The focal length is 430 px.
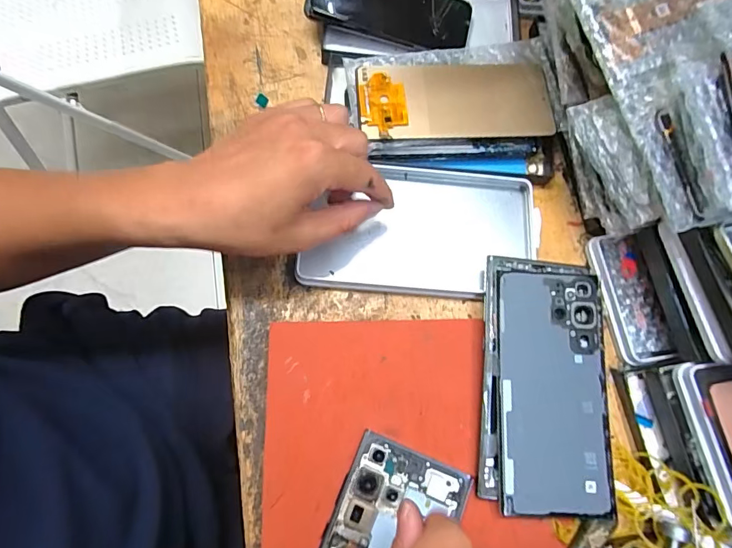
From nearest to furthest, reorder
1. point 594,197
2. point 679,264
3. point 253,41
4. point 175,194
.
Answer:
point 175,194 < point 679,264 < point 594,197 < point 253,41

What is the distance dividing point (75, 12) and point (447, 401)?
890mm

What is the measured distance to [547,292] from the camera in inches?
12.10

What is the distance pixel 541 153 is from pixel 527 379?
0.610 feet

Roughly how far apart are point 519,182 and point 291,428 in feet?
0.845

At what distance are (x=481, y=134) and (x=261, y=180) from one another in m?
0.188

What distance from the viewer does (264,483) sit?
11.13 inches

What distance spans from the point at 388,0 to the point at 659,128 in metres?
0.258

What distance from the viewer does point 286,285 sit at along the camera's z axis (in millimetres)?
326

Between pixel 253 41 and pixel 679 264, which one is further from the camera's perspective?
pixel 253 41

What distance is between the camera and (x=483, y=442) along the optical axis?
0.286 metres

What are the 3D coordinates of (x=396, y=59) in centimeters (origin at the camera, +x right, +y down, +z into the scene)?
(2.6, -18.1, 36.5)

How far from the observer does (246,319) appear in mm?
318

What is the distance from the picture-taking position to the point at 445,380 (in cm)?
30.5

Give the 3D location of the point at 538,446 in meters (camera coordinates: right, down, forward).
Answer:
(0.114, 0.114, 0.285)

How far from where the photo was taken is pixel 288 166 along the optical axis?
0.808 ft

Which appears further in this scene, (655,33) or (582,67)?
(582,67)

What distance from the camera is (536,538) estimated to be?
279mm

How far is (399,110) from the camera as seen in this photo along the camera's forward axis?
0.343 meters

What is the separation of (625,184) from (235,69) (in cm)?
32.3

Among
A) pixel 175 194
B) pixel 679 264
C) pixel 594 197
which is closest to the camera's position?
pixel 175 194

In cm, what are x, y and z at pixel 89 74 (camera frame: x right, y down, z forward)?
(-45.0, -32.6, 70.4)
